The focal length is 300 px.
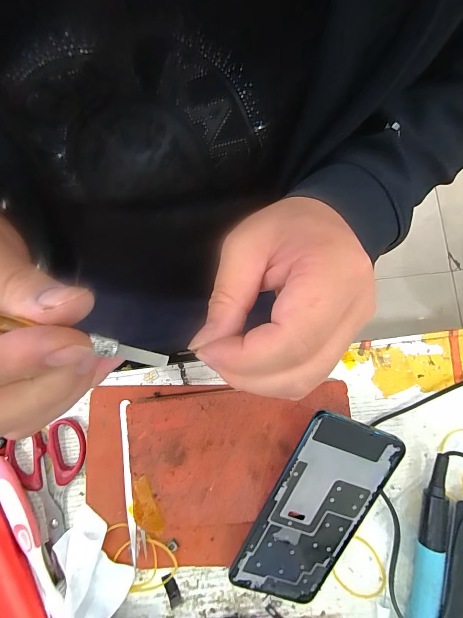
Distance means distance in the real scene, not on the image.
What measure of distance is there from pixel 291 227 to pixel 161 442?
7.42 inches

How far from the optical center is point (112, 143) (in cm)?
20.7

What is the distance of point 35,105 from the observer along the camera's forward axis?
172 mm

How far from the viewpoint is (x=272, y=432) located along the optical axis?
0.772 ft

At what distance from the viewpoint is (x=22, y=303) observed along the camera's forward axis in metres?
0.112

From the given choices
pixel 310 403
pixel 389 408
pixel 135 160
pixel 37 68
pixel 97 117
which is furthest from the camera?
pixel 389 408

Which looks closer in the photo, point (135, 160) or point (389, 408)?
point (135, 160)

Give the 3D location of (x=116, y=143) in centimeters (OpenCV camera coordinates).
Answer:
(-8.0, -11.4, 20.6)

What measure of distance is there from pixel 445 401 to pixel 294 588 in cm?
20.2

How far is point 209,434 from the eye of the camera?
0.235 metres

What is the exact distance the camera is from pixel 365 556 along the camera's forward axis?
25.3cm

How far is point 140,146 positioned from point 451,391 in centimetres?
32.8

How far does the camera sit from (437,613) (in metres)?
0.226

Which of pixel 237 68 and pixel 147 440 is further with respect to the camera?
pixel 147 440

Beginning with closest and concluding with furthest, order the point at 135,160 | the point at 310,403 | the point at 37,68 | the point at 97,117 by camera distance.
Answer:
the point at 37,68, the point at 97,117, the point at 135,160, the point at 310,403

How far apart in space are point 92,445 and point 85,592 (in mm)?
111

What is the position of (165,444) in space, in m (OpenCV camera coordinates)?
(-0.051, 0.106, 0.233)

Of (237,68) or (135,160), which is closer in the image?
(237,68)

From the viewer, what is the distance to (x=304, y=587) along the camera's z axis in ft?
0.788

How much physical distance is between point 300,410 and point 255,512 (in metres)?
0.084

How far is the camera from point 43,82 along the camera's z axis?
0.161m

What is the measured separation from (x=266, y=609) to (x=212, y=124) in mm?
376

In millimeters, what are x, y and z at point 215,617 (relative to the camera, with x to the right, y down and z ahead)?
(-13, 257, 248)
